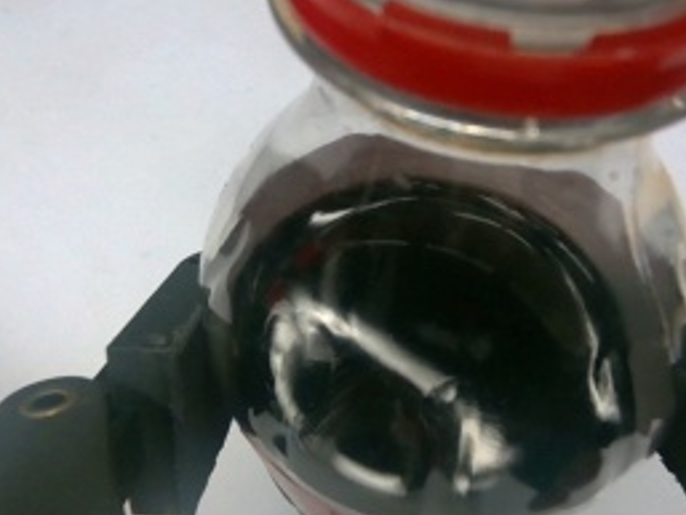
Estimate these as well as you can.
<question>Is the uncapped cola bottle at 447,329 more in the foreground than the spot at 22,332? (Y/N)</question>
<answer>Y</answer>
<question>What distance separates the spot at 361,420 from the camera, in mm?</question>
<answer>It's 67mm away.</answer>
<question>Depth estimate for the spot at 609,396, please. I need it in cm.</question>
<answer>About 6.5cm.</answer>
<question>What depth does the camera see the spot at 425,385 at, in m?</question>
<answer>Close to 0.065m.</answer>
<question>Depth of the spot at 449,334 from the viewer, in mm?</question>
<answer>The spot at 449,334 sits about 65mm away.</answer>
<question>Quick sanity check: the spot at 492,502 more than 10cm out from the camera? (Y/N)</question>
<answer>N</answer>
